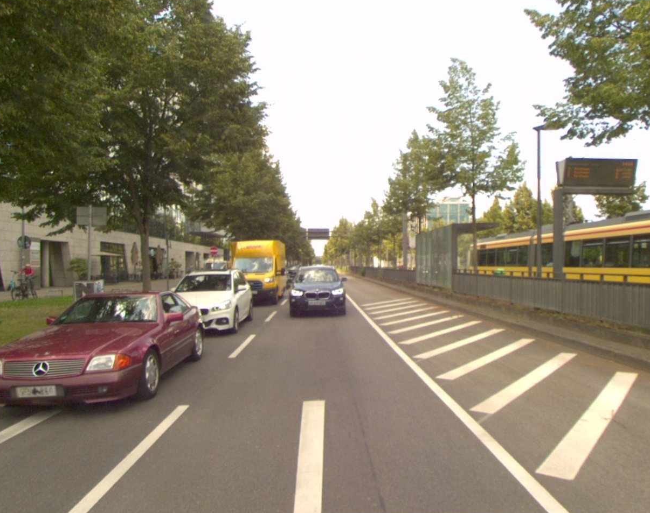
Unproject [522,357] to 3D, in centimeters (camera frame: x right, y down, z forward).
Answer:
(349, 178, 843)

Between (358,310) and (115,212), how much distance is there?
32.7ft

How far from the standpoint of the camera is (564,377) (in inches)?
269

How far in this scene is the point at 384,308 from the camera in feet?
60.2

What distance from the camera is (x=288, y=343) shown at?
35.8 ft

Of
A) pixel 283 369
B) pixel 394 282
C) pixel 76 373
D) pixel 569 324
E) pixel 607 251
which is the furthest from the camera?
pixel 394 282

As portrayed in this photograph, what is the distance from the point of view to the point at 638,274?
17599 mm

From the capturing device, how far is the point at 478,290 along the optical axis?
1581 centimetres

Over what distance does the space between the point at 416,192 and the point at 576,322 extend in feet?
54.6

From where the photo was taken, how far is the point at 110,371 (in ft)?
17.7

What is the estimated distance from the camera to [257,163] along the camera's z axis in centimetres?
3662

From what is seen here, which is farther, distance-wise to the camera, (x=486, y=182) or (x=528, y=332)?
(x=486, y=182)

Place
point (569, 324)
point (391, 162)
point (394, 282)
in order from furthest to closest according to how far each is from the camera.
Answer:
point (394, 282), point (391, 162), point (569, 324)

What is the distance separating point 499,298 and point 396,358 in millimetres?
6392

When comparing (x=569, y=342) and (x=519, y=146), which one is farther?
(x=519, y=146)

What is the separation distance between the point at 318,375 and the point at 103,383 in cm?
318

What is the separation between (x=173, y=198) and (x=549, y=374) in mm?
13746

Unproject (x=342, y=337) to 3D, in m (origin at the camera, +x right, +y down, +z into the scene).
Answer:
(0.45, 1.95, 11.64)

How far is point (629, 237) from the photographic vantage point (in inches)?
722

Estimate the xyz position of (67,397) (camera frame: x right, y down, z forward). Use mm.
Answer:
(-2647, 1466, 5125)

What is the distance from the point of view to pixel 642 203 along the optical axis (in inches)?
1020

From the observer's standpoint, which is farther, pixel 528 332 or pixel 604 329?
pixel 528 332

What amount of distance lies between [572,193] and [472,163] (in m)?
6.15
